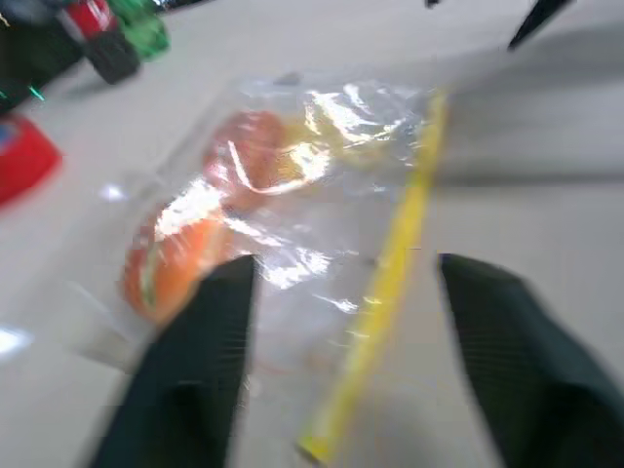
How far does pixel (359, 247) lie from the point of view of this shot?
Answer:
7.1 inches
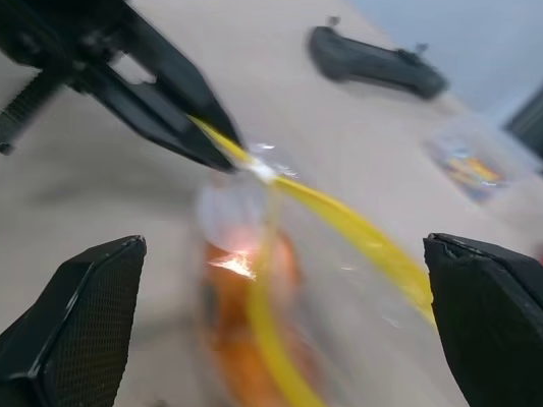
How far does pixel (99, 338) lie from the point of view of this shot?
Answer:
2.8 inches
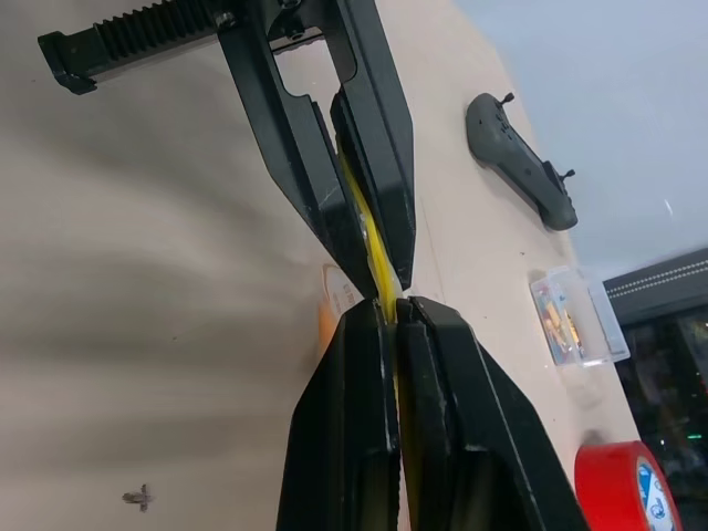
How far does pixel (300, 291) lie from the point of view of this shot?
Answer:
8.2 inches
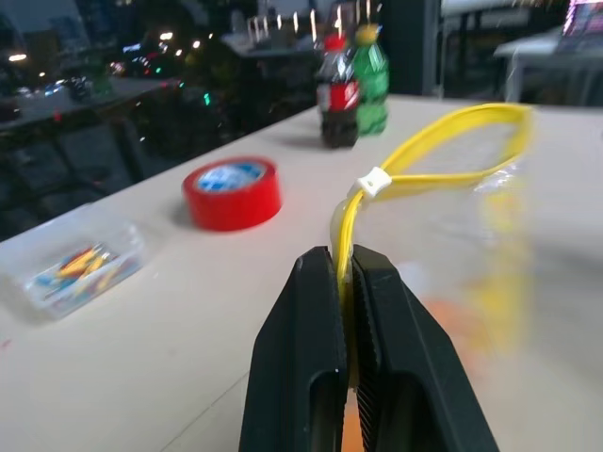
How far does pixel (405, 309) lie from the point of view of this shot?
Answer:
2.7 inches
